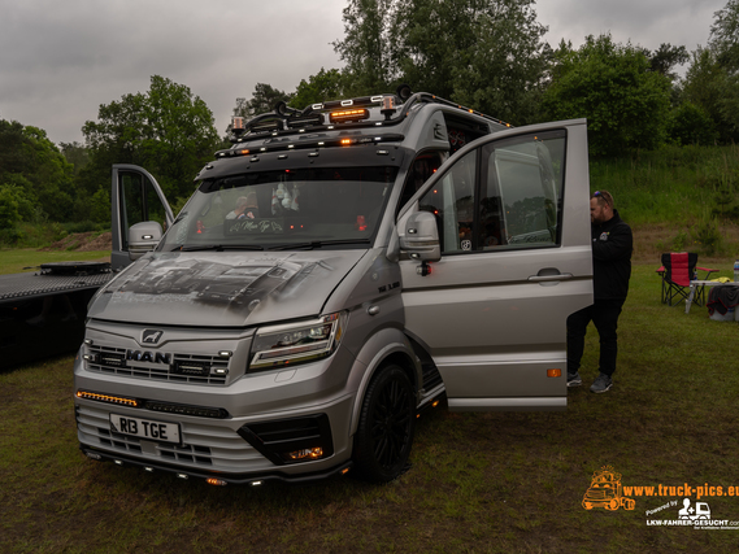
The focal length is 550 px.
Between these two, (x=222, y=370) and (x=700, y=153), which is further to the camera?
(x=700, y=153)

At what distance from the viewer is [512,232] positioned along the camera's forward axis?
400cm

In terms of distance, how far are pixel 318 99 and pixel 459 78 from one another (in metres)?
20.9

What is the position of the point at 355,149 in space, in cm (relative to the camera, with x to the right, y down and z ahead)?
(-11, -96, 416)

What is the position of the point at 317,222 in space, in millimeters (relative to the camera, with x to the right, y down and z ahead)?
(-372, -389, 3924)

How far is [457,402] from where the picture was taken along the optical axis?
3967 mm

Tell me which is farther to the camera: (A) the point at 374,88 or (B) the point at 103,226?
(B) the point at 103,226

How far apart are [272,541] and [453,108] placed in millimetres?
3951

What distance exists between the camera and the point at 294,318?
120 inches

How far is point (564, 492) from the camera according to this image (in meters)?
3.58

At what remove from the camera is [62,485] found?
149 inches

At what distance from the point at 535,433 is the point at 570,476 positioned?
764 mm

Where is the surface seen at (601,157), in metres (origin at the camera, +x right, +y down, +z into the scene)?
(12.64, -6.51, 30.31)

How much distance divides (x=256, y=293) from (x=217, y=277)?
1.30 ft

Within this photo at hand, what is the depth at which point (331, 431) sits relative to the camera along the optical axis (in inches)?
122

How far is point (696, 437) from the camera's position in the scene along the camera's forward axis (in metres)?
4.38

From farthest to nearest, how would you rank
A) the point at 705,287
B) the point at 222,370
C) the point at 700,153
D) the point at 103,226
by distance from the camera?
the point at 103,226 → the point at 700,153 → the point at 705,287 → the point at 222,370

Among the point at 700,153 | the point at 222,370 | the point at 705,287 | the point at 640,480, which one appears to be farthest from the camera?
the point at 700,153

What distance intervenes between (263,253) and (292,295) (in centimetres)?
66

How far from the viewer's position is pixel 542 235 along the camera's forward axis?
154 inches

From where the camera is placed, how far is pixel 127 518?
334 cm

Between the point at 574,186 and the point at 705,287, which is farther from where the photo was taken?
the point at 705,287

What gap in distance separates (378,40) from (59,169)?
64.0 metres
